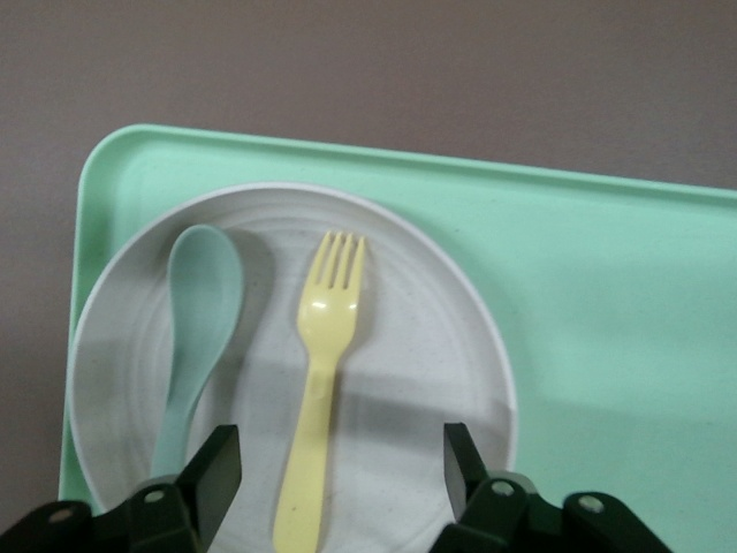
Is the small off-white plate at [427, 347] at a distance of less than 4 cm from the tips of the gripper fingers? Nope
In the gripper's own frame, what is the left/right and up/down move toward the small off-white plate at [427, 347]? Right by 3.7 cm; up by 2.4 cm
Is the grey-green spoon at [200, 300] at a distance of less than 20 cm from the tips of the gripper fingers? Yep
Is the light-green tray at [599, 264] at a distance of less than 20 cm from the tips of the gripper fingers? Yep
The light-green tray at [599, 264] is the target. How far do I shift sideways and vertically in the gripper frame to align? Right by 10.9 cm; up by 6.2 cm
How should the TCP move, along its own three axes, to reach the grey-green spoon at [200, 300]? Left by 6.2 cm; up by 4.7 cm; forward by 3.3 cm
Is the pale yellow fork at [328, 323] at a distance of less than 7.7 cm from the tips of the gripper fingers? Yep
